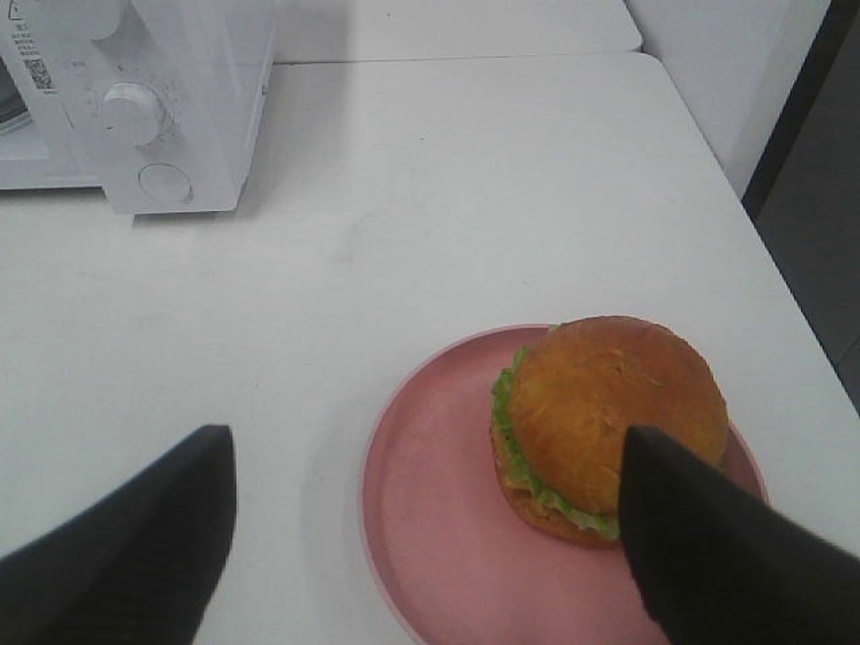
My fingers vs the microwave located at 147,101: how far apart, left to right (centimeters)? 17.4 to the left
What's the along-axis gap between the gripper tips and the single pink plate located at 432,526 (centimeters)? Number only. 19.0
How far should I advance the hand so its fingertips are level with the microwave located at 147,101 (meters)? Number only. 0.351
